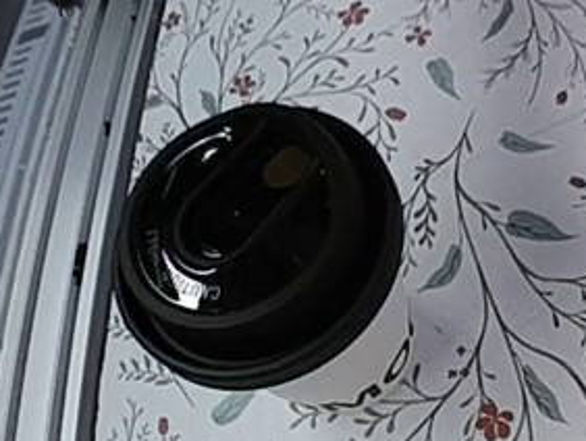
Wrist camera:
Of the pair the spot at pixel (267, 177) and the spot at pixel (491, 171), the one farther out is the spot at pixel (491, 171).
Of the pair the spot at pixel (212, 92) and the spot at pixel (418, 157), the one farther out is the spot at pixel (212, 92).
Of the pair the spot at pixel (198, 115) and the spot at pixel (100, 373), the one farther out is the spot at pixel (198, 115).
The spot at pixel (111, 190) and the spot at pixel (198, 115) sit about 66 mm from each other.
